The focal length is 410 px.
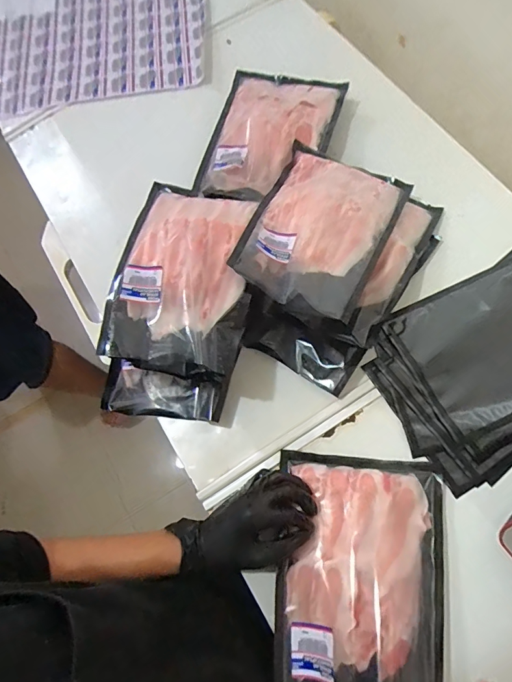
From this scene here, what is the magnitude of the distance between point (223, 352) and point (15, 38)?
2.683 feet

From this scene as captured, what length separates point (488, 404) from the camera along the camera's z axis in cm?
53.0

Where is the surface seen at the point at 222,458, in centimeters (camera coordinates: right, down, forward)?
(-4.5, 15.9, 54.5)

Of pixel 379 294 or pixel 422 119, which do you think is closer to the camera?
pixel 379 294

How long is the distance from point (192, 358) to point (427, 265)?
375 mm

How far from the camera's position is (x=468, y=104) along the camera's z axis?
743 mm

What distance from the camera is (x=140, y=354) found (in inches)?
19.71

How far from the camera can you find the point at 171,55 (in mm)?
788

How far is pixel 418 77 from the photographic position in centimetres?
80.1

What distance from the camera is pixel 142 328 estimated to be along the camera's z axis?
1.701 feet

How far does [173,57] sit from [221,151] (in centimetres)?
28.9

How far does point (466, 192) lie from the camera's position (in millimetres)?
646

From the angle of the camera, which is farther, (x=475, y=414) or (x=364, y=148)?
(x=364, y=148)

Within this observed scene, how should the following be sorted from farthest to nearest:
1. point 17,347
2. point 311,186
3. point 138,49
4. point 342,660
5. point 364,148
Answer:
point 17,347 → point 138,49 → point 364,148 → point 311,186 → point 342,660

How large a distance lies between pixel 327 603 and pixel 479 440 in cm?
27.5

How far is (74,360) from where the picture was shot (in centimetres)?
122.4

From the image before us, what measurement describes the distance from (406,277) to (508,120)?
0.393 metres

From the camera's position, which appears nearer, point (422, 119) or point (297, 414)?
point (297, 414)

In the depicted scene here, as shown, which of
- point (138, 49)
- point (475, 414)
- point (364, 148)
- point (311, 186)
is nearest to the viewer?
point (475, 414)

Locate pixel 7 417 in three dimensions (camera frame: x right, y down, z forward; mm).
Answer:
(-999, 311, 1631)

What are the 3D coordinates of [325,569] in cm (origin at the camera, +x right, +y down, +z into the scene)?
(8.1, 26.7, 47.1)

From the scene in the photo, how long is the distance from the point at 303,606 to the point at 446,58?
3.009ft

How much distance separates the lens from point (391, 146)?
67.9cm
